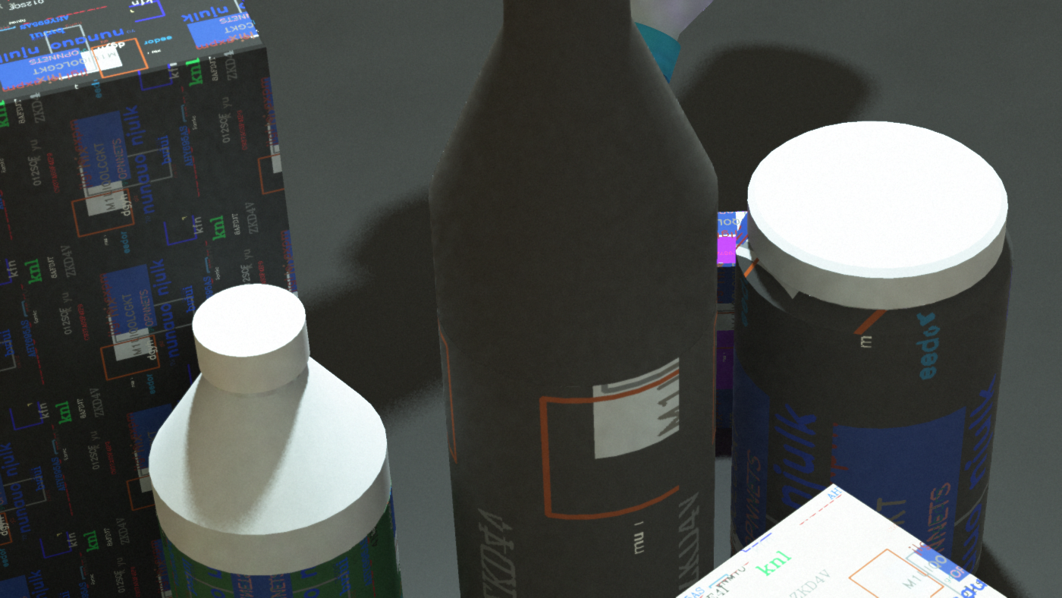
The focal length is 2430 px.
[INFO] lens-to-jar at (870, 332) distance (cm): 67.9
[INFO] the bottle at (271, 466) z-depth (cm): 65.0
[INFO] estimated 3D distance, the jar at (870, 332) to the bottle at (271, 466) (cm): 17.0
